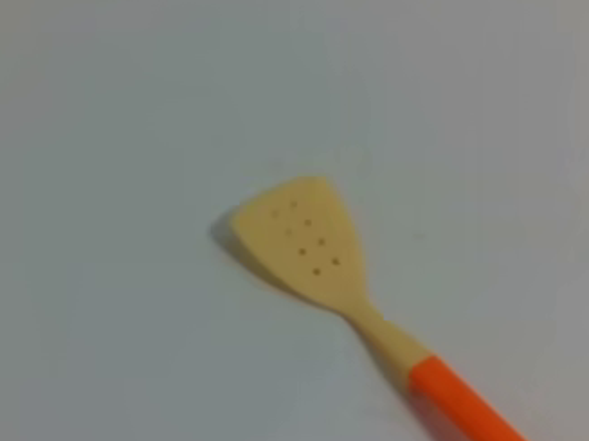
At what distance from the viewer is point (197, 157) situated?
20.41 inches

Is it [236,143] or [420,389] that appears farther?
[236,143]

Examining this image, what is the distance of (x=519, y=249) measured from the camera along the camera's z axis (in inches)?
19.58

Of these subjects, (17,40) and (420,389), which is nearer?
(420,389)

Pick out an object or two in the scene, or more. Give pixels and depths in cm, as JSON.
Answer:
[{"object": "spatula", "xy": [382, 332], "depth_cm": 45.5}]

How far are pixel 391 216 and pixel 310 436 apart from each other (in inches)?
4.82

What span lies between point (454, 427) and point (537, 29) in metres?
0.258

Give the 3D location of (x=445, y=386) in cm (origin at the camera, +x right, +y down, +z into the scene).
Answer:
(5.8, 6.4, 42.7)

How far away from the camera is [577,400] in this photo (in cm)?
44.7

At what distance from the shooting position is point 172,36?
57.5 centimetres

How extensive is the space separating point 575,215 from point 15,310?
25.6 cm

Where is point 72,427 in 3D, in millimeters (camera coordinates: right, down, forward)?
(-85, 80, 417)

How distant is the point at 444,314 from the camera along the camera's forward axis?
0.469m

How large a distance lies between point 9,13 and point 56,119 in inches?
3.44

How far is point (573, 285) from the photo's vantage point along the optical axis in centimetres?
48.6

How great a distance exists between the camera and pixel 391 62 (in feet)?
1.890

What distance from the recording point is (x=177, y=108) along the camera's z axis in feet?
1.770
